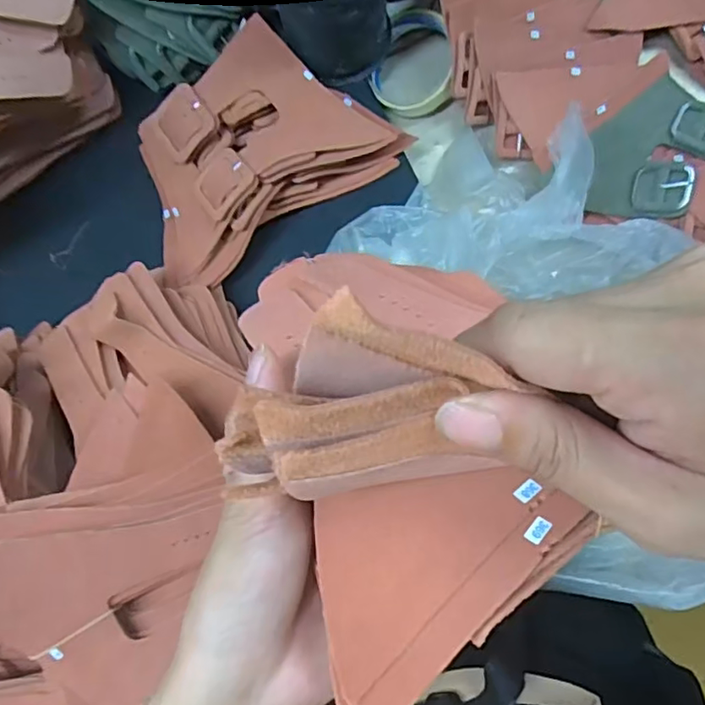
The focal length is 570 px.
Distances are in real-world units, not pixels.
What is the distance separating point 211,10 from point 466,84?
22.3 centimetres

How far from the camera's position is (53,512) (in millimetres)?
337

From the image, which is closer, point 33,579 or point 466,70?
point 33,579

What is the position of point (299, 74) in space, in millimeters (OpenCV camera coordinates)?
(-45, -237, 491)

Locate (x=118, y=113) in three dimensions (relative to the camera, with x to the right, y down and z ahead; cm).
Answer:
(-22.3, -22.8, 55.0)

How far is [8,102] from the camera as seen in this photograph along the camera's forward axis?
457 mm

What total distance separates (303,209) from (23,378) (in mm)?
281

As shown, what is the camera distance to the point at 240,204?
481 mm

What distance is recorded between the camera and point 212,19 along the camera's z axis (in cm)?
48.4

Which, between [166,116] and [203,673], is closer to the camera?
[203,673]

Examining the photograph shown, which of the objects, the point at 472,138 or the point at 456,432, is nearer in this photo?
the point at 456,432

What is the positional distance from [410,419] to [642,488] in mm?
56

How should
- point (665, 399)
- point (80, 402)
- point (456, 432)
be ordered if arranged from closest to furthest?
1. point (665, 399)
2. point (456, 432)
3. point (80, 402)

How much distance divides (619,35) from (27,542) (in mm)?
612

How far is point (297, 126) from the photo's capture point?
47.7 cm

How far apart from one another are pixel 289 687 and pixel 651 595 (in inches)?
12.99

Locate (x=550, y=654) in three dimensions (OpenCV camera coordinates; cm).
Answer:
(12.3, 18.8, 35.1)

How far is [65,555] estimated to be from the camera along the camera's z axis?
1.116ft

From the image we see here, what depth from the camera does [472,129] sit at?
0.539m

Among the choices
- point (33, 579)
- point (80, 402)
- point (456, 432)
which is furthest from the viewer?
point (80, 402)

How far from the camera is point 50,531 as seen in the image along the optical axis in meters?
0.336

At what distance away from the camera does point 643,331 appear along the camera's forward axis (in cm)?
12.0

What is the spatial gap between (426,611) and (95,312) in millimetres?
385
